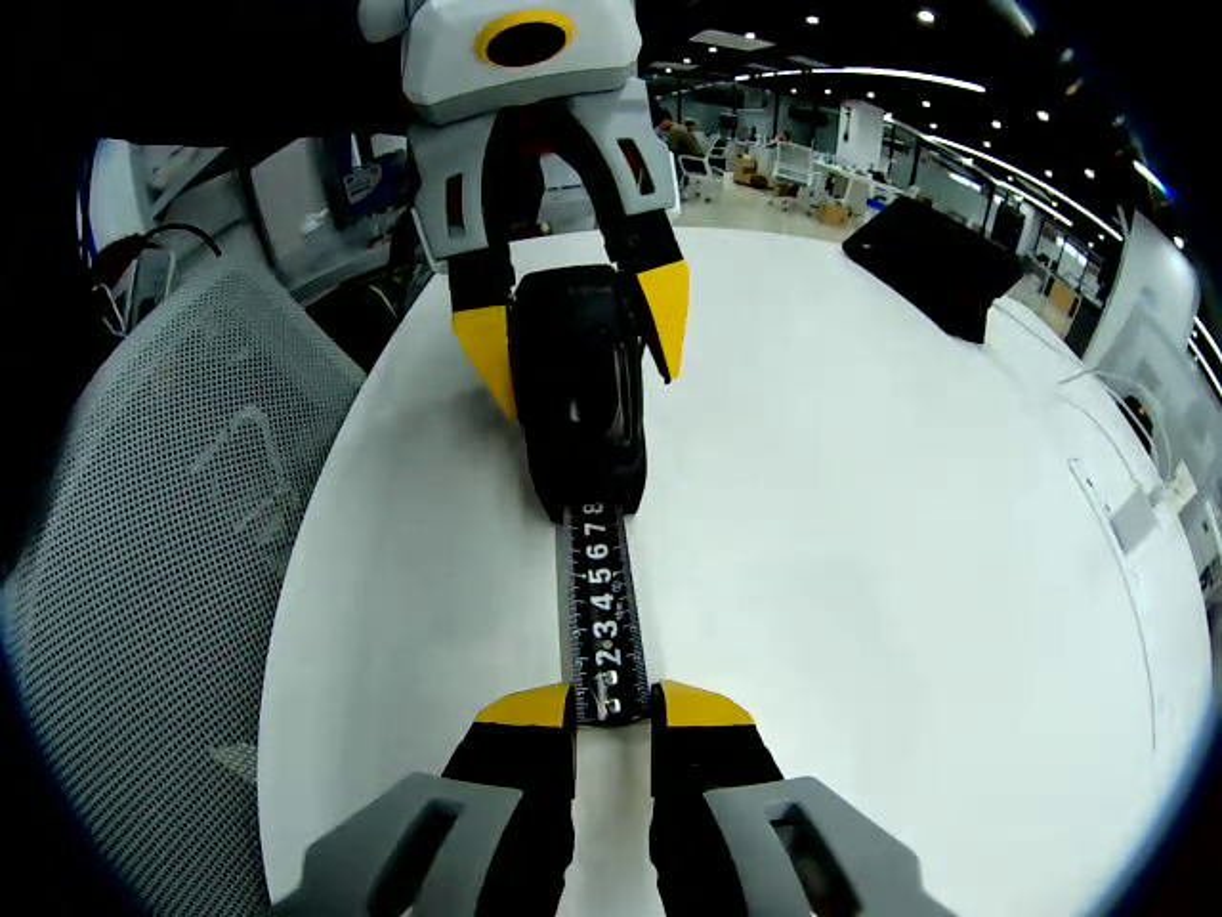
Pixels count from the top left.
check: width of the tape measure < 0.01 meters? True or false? False.
